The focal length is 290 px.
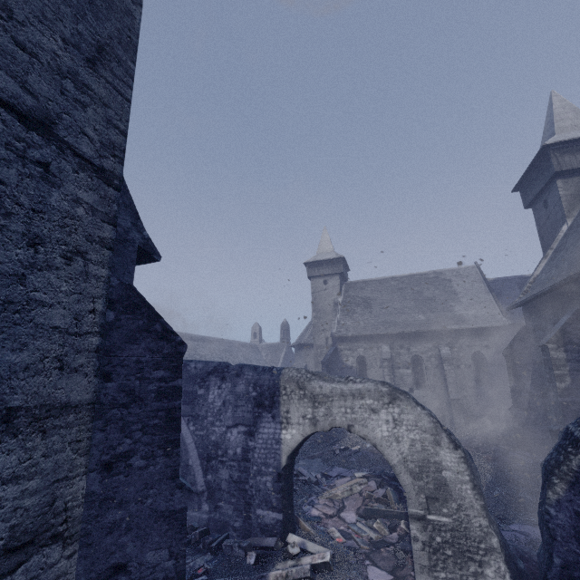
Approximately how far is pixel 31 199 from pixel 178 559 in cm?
639

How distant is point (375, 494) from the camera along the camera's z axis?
9133 mm

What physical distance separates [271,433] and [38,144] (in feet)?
23.8

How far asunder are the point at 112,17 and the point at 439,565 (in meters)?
10.1

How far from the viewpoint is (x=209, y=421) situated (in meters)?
8.31

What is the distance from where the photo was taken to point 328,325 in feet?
94.6

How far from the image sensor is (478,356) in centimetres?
2214

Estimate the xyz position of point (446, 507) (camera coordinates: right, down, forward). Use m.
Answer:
(3.03, 4.23, 5.63)

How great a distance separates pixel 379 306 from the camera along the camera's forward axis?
88.0 feet

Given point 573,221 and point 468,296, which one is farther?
point 468,296

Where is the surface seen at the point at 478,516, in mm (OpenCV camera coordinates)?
(3513, 4224, 5418)

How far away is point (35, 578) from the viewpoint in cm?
220

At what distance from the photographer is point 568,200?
48.7 ft

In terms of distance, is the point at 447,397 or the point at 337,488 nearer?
the point at 337,488

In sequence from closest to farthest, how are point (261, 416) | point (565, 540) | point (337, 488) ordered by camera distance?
point (565, 540)
point (261, 416)
point (337, 488)

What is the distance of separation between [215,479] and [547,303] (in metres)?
14.6

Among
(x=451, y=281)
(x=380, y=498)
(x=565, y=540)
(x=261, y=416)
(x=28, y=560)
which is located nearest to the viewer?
(x=28, y=560)

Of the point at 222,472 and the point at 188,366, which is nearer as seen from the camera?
the point at 222,472

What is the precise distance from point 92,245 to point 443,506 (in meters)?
7.35

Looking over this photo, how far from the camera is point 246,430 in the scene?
7.82 m

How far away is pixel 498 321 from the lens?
2188cm

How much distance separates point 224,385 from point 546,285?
13301 mm

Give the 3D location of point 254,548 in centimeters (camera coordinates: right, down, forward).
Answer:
(-83, 601, 673)
